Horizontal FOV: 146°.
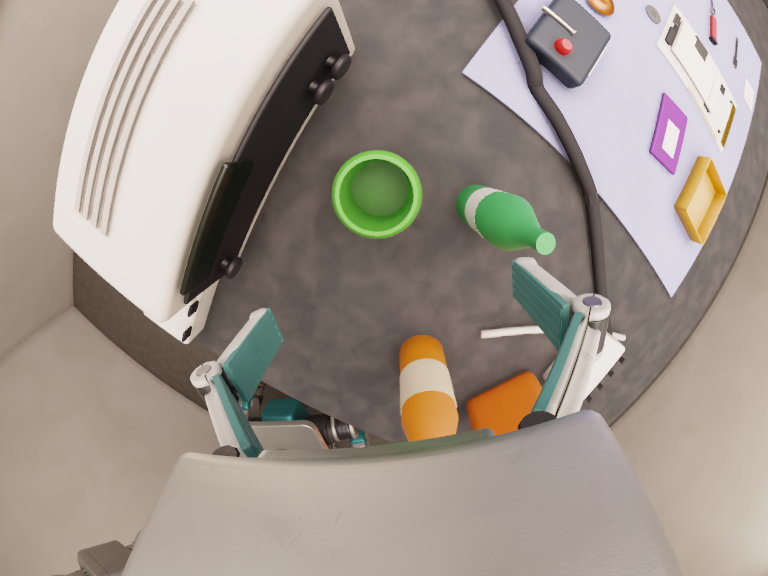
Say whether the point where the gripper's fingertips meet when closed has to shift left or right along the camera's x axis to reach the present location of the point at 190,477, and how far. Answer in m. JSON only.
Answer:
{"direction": "left", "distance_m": 0.046}

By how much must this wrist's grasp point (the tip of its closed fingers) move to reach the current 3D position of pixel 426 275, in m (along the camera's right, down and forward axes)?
(0.053, -0.025, 0.226)

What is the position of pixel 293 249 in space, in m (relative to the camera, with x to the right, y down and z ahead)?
(-0.121, -0.052, 0.388)

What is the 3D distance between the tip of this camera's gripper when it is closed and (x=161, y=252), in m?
0.20

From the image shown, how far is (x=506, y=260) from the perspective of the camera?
38.6cm

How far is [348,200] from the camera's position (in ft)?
1.03

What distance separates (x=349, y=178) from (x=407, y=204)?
68mm

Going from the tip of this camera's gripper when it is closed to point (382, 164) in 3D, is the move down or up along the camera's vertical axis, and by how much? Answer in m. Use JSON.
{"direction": "up", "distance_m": 0.155}

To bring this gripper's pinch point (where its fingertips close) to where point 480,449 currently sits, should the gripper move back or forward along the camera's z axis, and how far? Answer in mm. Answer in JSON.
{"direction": "back", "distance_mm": 127}

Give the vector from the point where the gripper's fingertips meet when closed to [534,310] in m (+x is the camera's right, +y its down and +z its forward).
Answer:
(0.071, 0.003, -0.036)

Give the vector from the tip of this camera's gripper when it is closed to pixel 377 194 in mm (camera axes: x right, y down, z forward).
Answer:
(-12, -121, 178)

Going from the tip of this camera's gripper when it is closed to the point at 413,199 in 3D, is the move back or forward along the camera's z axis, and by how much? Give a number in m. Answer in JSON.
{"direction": "forward", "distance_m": 0.092}

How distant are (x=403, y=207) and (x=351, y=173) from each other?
0.07 m

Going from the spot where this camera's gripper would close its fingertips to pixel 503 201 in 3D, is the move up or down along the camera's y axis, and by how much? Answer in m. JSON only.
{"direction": "up", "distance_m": 0.082}

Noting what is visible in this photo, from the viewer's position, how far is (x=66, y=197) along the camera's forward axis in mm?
180

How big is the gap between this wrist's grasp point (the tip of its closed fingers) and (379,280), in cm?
23.2

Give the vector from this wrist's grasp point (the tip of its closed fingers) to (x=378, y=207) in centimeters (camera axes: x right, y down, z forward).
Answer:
(-1.1, -10.6, 18.5)

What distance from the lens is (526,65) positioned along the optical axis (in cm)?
26.2

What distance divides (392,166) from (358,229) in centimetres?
11.3

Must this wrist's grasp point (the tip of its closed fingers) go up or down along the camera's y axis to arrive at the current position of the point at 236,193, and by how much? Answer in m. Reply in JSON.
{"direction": "up", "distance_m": 0.090}
